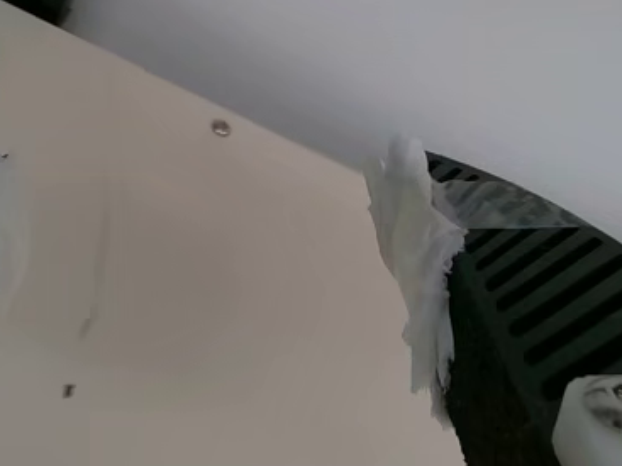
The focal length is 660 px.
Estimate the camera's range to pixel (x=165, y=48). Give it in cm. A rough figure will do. About 47 cm.
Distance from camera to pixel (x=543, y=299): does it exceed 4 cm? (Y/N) Y
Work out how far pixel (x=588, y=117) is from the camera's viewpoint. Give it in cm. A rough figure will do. I'd estimate 49 cm.
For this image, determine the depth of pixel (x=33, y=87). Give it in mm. Looks like 374 mm.
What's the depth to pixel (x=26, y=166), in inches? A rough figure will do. Depth: 14 in.
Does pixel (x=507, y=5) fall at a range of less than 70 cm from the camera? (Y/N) Y
